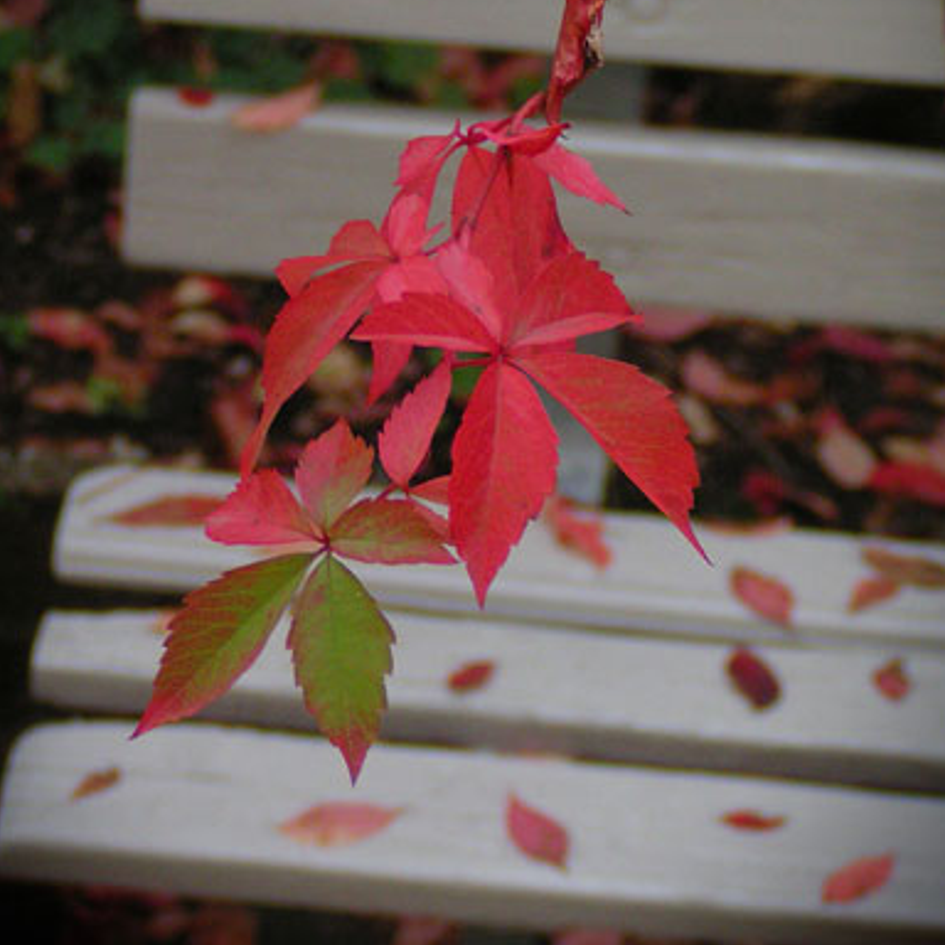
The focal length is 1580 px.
- how far away is the red leaf on bench at (x=338, y=823) from the camera in this shot
- 69.2 cm from the camera.
- How far off is the green leaf at (x=340, y=658) from the red leaf on bench at (x=338, y=823)?
- 33.9 cm or so.
- Find which of the spot at (x=458, y=267) and the spot at (x=362, y=808) lies farther from the camera.
- The spot at (x=362, y=808).
- How far into the scene is the green leaf at (x=340, y=658), counting from the camera?
- The green leaf at (x=340, y=658) sits about 38.7 cm away.
- Give me the range from the camera to the spot at (x=262, y=783).
- Close to 71.8 cm.
- Let me know the depth of the spot at (x=882, y=741).
- I'd say 74.5 cm.
- Give me the direct distance from the spot at (x=362, y=808) to the spot at (x=458, y=267).
- Best guess: 40.0 cm.
- Please determine how far apart the spot at (x=882, y=741) and the spot at (x=262, y=783) are.
- It's about 29.0 cm.
